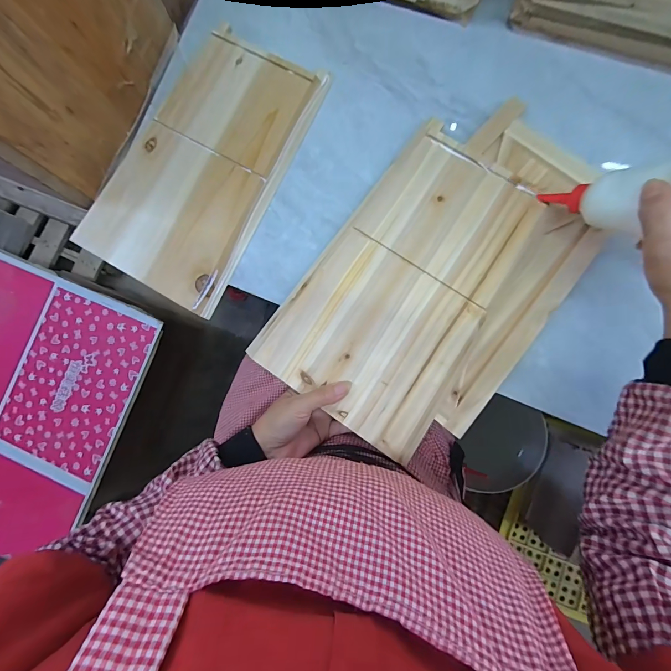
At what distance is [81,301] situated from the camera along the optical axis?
0.756 meters

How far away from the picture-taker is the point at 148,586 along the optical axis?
15.5 cm

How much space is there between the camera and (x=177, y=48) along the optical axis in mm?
490

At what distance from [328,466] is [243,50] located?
0.552 meters

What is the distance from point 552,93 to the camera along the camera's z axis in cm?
43.7

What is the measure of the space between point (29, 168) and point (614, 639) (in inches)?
28.03

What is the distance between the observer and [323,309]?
0.394 m

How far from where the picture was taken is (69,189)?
435mm

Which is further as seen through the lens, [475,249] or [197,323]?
[197,323]

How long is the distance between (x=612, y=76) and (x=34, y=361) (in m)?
1.173

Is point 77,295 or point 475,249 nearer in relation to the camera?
point 475,249

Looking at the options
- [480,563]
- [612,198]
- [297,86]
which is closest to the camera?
[480,563]

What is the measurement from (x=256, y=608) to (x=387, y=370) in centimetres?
26.5

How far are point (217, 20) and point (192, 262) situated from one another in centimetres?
36.9

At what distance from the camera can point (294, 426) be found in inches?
14.27

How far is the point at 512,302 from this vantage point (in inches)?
15.77

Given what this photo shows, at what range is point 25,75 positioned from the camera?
345mm

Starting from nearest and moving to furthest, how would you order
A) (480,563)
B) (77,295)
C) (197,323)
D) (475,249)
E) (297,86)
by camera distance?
1. (480,563)
2. (475,249)
3. (297,86)
4. (77,295)
5. (197,323)

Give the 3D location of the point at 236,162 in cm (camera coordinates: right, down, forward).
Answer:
(-13.4, -23.2, 44.3)

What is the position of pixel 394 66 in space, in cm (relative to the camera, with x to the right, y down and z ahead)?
(8.2, -37.5, 46.7)

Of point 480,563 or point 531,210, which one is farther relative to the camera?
point 531,210

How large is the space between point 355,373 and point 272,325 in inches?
4.63

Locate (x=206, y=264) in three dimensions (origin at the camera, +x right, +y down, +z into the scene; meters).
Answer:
(-0.174, -0.094, 0.437)
